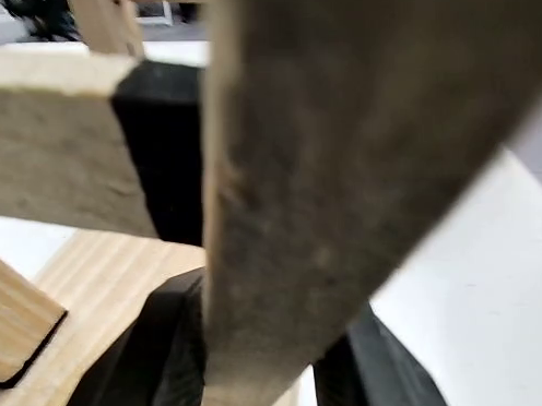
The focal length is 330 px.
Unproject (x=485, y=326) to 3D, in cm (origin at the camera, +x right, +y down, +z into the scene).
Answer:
(11.5, 6.7, 17.9)

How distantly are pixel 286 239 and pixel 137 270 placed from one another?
16.1cm

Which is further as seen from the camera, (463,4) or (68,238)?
(68,238)

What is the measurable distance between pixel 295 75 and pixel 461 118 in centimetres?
1.6

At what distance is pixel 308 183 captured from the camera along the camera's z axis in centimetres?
3.9

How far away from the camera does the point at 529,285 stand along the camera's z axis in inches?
8.01

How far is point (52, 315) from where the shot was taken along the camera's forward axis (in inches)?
5.86

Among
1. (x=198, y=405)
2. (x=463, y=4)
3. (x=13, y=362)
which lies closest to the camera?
(x=463, y=4)

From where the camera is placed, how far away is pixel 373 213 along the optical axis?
41mm

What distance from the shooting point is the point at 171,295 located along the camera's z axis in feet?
0.223

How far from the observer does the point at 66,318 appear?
0.157 m

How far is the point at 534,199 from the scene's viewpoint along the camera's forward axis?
0.275m

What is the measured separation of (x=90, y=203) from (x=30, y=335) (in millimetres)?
132

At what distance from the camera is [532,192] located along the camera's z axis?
282 millimetres

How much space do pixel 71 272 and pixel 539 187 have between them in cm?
35.4

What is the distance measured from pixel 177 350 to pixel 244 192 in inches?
1.44

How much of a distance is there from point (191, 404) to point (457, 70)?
72 mm

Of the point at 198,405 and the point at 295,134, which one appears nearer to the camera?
the point at 295,134

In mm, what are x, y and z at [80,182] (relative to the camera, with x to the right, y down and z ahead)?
(-28, -3, 47)

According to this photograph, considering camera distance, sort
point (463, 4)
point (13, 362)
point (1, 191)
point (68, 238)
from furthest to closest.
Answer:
point (68, 238) > point (13, 362) > point (1, 191) > point (463, 4)

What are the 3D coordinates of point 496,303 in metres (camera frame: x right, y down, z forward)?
(0.128, 0.058, 0.191)

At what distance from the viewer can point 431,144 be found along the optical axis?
0.034 m
